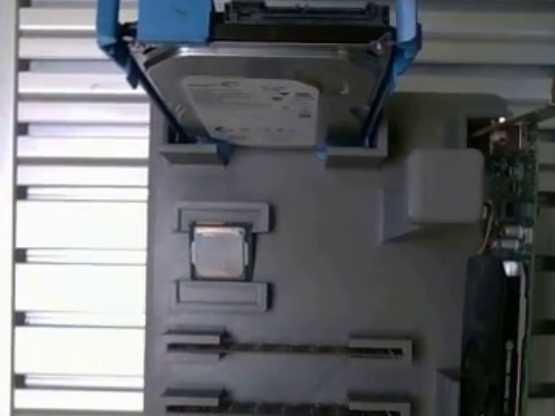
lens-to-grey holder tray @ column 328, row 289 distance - 0.37 m
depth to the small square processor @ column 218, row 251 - 0.36 m
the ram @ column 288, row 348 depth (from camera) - 0.36 m
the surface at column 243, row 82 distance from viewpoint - 0.26 m
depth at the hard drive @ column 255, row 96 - 0.28 m
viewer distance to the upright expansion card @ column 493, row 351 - 0.30 m
